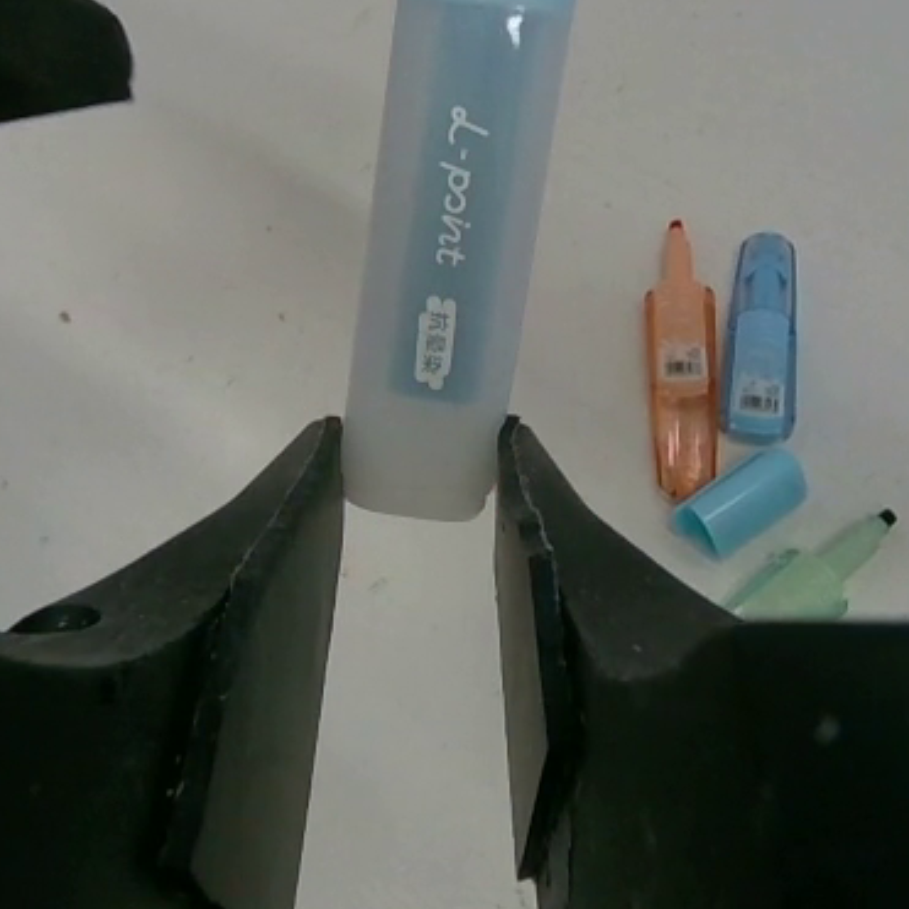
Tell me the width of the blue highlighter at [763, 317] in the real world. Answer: 2.4 cm
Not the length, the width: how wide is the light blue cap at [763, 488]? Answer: 2.1 cm
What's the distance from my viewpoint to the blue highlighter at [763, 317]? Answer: 35.6 cm
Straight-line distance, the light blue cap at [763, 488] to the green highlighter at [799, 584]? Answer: 3.3 cm
